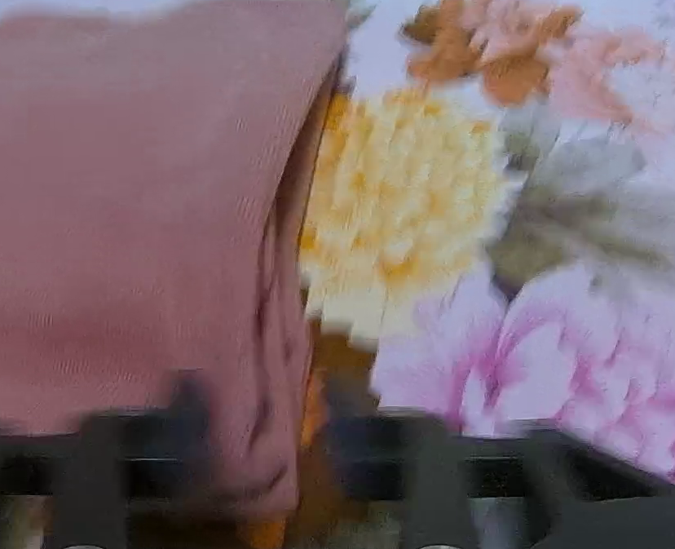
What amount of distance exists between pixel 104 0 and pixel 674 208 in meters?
0.379

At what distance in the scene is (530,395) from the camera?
175mm

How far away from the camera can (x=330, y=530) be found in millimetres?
138

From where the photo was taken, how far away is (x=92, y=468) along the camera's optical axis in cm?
7.3

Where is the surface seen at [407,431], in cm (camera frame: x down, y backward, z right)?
(2.5, -9.4, 1.2)

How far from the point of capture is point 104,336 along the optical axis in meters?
0.157

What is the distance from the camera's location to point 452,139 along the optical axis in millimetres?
248

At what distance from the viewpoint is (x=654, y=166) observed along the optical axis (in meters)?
0.223

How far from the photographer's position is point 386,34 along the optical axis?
30.3 cm

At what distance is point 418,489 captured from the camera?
0.247ft

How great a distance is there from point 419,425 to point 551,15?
28.2 centimetres

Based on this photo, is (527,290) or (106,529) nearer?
(106,529)

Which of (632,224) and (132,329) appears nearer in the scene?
(132,329)

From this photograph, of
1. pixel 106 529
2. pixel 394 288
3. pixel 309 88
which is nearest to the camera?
pixel 106 529

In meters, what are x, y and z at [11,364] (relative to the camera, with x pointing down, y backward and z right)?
(0.027, -0.157, -0.094)

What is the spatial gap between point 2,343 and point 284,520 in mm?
98

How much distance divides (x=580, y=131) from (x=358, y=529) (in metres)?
0.186
